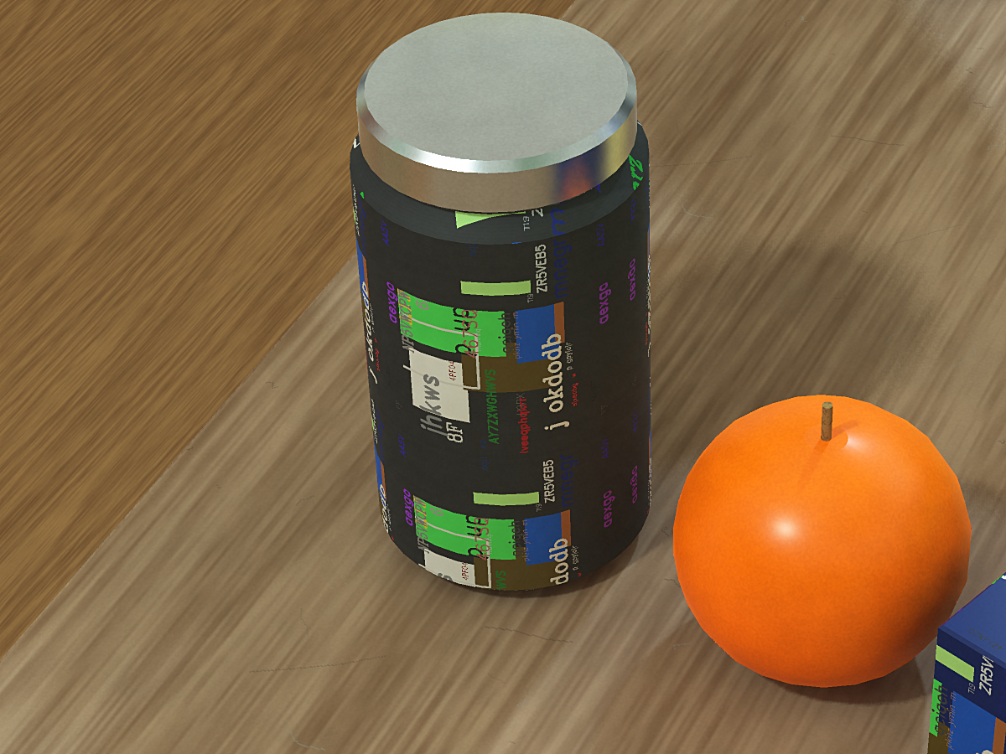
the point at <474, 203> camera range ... 25.5 in.
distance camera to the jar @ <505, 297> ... 26.0 in.
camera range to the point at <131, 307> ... 89.7 in.
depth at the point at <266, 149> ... 96.1 in.
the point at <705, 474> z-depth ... 26.7 in.
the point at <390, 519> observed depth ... 28.8 in.
